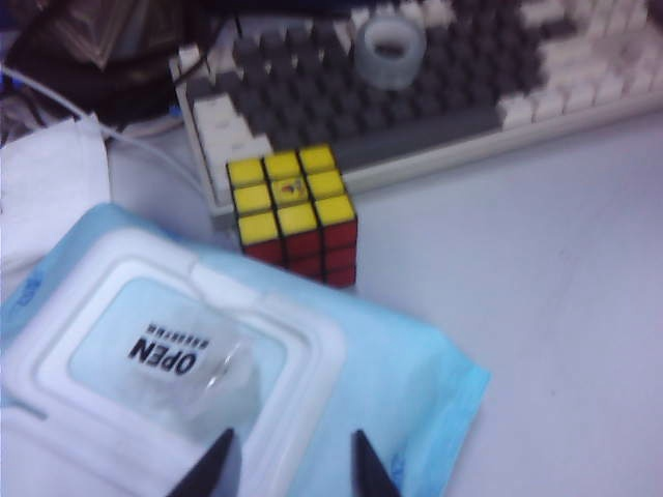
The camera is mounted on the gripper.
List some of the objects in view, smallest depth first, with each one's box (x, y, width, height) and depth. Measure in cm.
1. blue wet wipes pack: [1, 205, 488, 292], 18.1 cm
2. Rubik's cube: [227, 145, 130, 142], 22.7 cm
3. white tissue: [0, 119, 110, 181], 31.1 cm
4. clear tape roll: [354, 14, 72, 76], 31.3 cm
5. white cable: [0, 62, 204, 133], 31.5 cm
6. gray and white keyboard: [178, 0, 485, 227], 31.9 cm

